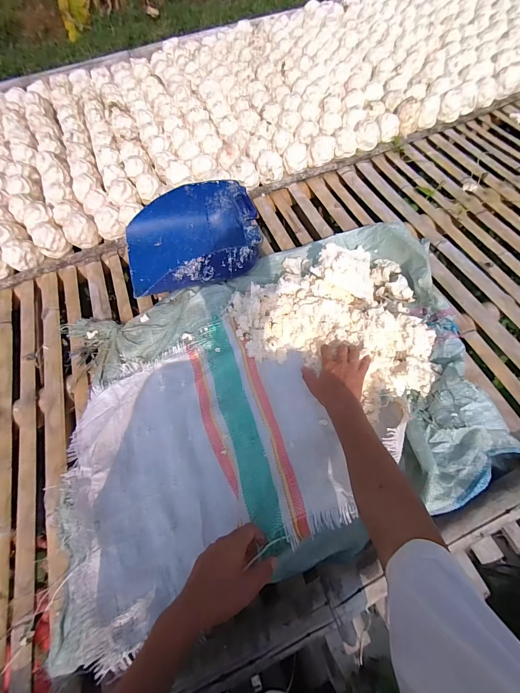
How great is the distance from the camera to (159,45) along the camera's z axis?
1.264 metres

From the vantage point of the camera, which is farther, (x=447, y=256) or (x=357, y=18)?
(x=357, y=18)

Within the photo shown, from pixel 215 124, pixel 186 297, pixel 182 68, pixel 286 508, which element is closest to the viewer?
pixel 286 508

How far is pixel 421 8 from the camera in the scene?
4.031 feet

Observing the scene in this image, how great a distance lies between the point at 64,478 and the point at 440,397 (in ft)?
2.278

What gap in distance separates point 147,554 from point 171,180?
943 mm

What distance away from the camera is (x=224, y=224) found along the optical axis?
0.893 meters

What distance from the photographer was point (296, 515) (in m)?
0.513

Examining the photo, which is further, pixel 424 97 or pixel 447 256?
pixel 424 97

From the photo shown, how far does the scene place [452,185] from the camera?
897mm

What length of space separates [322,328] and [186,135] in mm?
818

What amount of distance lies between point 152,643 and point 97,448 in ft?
1.076

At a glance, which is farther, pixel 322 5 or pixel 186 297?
pixel 322 5

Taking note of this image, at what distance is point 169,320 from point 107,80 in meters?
1.122

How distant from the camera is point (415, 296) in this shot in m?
0.717

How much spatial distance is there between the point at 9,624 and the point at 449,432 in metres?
0.797

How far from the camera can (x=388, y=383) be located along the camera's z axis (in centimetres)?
64.0

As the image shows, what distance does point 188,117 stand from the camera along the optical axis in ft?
3.441

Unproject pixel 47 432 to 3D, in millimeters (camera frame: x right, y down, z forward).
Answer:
(-444, 179, 674)

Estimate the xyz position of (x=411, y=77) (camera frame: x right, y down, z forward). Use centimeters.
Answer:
(52.4, -93.3, 102.8)

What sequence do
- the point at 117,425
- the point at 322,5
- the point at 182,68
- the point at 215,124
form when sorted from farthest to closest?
1. the point at 322,5
2. the point at 182,68
3. the point at 215,124
4. the point at 117,425

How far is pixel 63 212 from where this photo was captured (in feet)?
2.891

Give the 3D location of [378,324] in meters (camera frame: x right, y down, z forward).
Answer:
(0.245, -0.048, 0.639)
